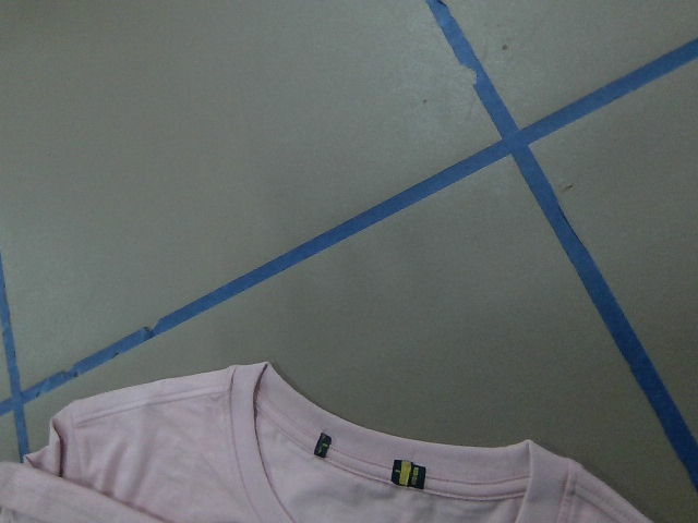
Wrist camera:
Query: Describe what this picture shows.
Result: A pale pink garment with a round neckline lies at the bottom of a plain grayish surface crossed by strips of tape.
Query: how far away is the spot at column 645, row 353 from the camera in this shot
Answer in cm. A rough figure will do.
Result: 24
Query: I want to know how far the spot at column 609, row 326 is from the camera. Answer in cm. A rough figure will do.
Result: 25
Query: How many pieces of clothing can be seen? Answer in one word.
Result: One
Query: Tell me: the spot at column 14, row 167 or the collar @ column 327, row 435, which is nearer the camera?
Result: collar @ column 327, row 435
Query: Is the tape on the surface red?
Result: No, it's blue.
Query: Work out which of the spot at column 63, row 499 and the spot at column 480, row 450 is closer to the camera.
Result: spot at column 480, row 450
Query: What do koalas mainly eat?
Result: Koalas mainly eat eucalyptus leaves.
